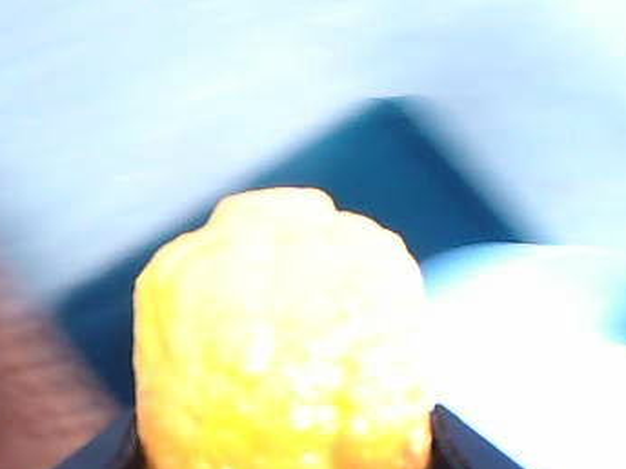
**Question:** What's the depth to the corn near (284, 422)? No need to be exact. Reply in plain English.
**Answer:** I'd estimate 4 inches.

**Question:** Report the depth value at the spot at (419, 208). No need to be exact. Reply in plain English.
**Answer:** The camera is 19 inches from the spot at (419, 208).

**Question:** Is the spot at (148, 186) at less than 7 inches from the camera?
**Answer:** Nope

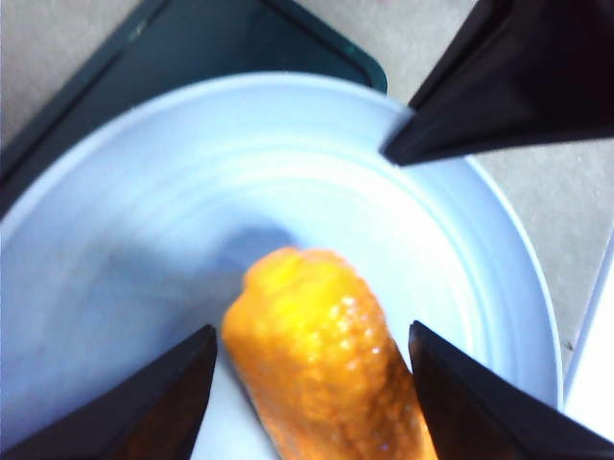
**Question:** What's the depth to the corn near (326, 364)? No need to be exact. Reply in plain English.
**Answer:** I'd estimate 4 inches.

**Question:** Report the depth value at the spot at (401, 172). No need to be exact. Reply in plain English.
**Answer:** The camera is 7 inches from the spot at (401, 172).

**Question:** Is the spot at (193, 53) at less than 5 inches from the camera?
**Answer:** Nope

